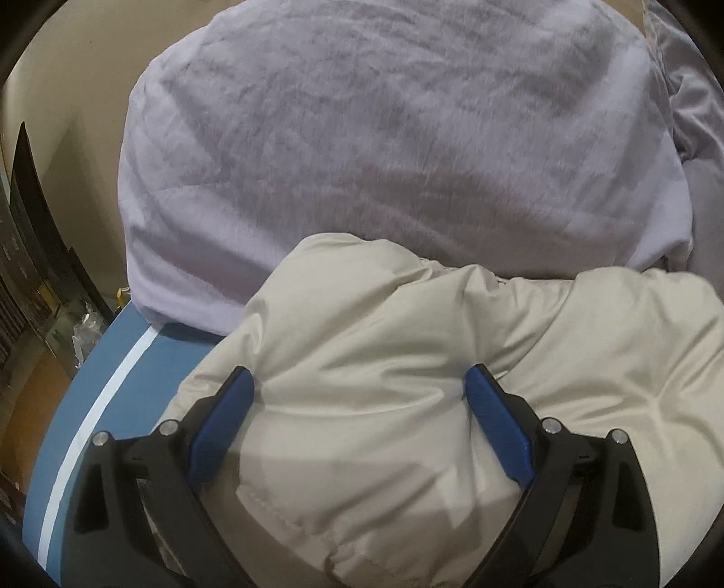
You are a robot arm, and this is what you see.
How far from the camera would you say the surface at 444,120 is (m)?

about 0.12 m

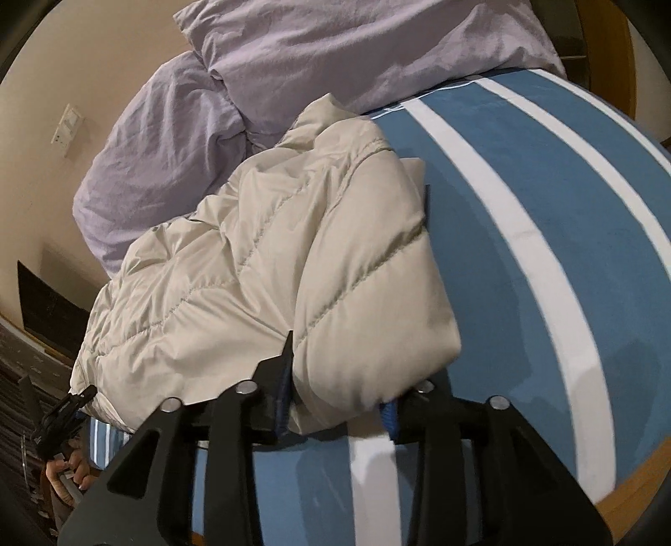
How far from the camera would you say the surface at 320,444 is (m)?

about 0.14 m

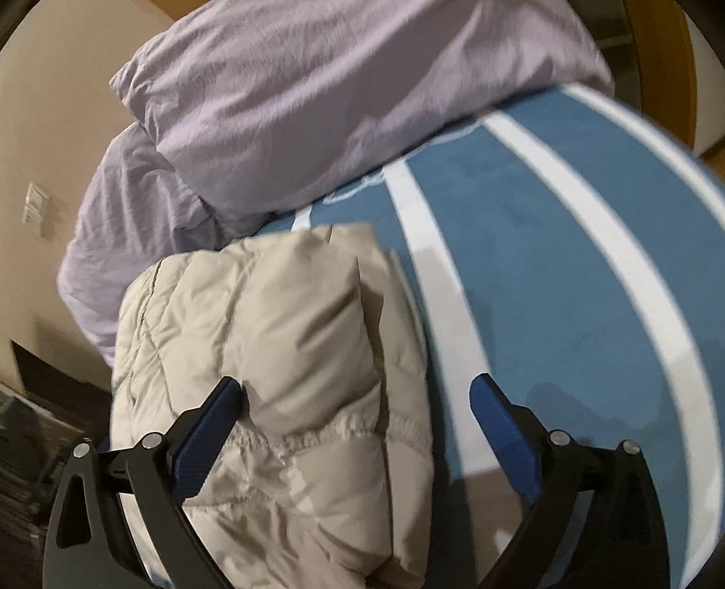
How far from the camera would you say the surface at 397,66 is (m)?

about 0.23 m

